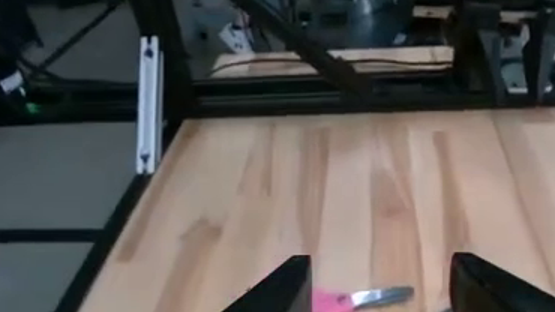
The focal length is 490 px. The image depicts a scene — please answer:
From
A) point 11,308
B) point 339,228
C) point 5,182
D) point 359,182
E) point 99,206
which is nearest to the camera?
point 339,228

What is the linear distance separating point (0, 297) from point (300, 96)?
143.9 centimetres

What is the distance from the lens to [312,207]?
46.2 centimetres

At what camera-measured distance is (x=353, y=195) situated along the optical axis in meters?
0.468

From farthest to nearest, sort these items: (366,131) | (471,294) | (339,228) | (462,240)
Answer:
1. (366,131)
2. (339,228)
3. (462,240)
4. (471,294)

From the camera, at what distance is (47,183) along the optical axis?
2113 millimetres

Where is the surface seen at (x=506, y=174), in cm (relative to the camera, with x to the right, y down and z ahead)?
(22.6, 1.8, 45.8)

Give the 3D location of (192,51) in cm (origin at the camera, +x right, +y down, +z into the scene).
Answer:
(-10.0, -12.5, 62.4)

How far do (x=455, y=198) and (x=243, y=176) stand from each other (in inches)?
8.51

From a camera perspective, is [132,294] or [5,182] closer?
[132,294]

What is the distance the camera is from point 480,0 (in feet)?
1.271

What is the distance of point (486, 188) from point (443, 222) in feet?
0.215

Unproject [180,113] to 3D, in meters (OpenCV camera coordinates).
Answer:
(-0.115, -0.051, 0.624)

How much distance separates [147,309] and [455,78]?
426 millimetres

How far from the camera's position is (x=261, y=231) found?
0.445 m

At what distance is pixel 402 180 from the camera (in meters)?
0.476

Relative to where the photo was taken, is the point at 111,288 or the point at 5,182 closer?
the point at 111,288

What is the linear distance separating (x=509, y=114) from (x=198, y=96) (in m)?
0.381

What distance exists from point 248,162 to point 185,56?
0.495 ft

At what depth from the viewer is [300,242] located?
427mm

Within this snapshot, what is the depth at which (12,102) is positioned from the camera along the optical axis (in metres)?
0.676

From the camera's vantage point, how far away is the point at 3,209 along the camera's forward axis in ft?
6.581

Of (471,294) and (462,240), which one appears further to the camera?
(462,240)
